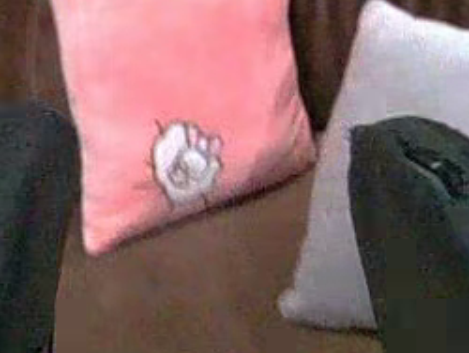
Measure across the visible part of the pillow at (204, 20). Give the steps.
True size ≈ 23.1 cm
Endpoints: (61, 46), (288, 6)
Apparent size = √((288 - 61)² + (46 - 6)²) = 230 px
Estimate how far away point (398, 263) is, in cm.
8.6
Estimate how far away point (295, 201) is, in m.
0.757
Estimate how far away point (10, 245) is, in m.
0.068
